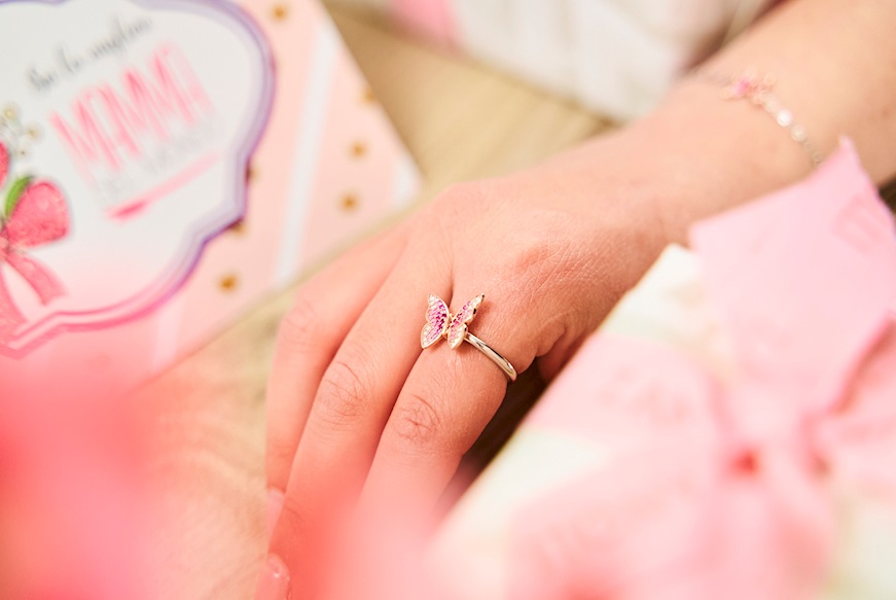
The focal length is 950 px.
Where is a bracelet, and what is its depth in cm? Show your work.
Pixel: (763, 102)
Edge pixels: (696, 70), (821, 155)
Size in the image = sqrt((821 - 696)^2 + (155 - 70)^2) = 151 px
True size: about 3.6 cm
Distance = focal length * true size / size in the image = 950 * 3.6 / 151 = 22.6 cm
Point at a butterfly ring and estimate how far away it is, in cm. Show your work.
Pixel: (458, 330)
Edge pixels: (427, 309), (515, 369)
Size in the image = sqrt((515 - 427)^2 + (369 - 309)^2) = 107 px
True size: about 2.1 cm
Distance = focal length * true size / size in the image = 950 * 2.1 / 107 = 18.6 cm
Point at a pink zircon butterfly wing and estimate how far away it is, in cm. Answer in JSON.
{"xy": [434, 321], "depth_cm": 18.5}
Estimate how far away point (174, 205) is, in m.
0.220
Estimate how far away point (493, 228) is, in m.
0.194
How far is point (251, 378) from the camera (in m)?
0.229
